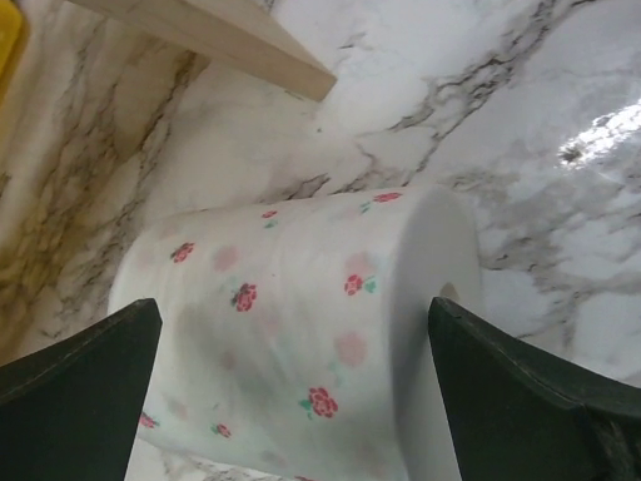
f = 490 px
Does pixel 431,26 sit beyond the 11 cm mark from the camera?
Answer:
Yep
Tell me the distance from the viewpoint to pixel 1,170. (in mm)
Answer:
Around 415 mm
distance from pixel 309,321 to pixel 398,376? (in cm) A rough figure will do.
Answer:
Around 3 cm
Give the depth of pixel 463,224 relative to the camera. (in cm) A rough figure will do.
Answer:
Around 18 cm
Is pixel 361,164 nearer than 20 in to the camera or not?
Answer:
Yep
